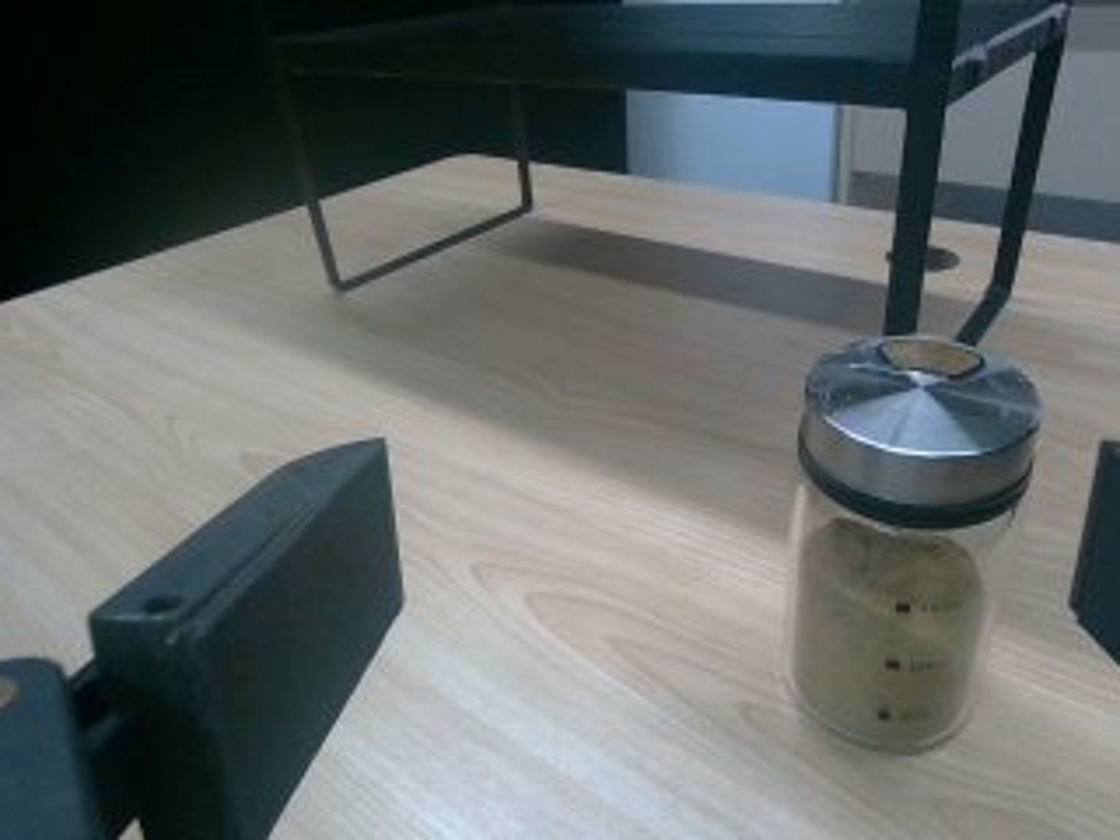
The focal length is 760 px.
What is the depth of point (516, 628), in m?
0.32
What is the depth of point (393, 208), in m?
0.84
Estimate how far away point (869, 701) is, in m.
0.24
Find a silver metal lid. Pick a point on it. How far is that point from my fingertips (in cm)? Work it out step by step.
Where the fingertips would meet: pixel (727, 463), depth ≈ 11.2 cm
Silver metal lid: pixel (922, 411), depth ≈ 20.3 cm
Forward = object depth - fingertip depth = 20.3 - 11.2 = 9.1 cm
Right of the fingertips ≈ 5.9 cm
Down from the fingertips ≈ -0.9 cm
Straight-line distance = √(forward² + right² + down²) = √(9.1² + 5.9² + (-0.9)²) = 10.9 cm
